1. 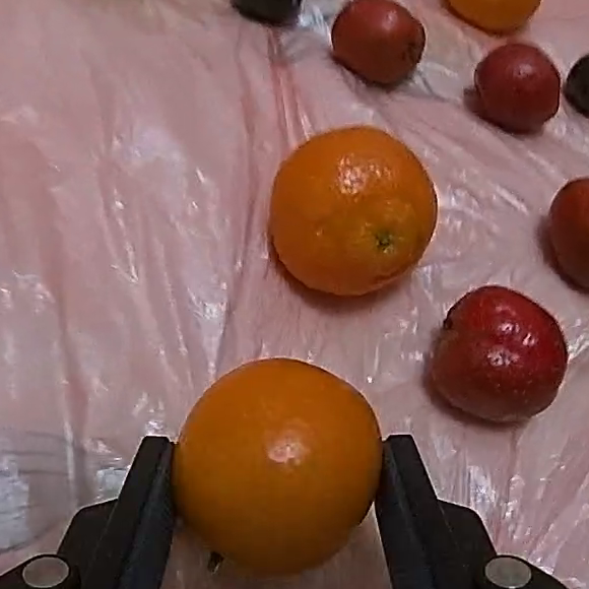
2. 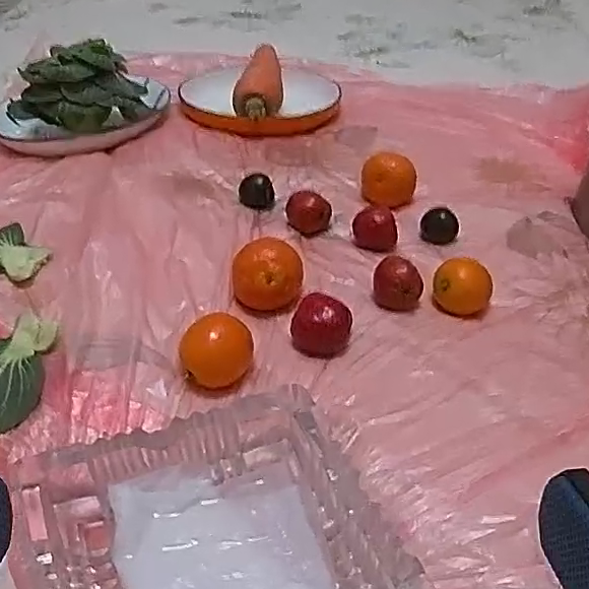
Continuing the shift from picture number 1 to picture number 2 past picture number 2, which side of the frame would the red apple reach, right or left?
Left

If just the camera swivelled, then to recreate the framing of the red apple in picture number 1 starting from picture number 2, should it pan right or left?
Left

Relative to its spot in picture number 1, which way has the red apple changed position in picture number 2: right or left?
Left

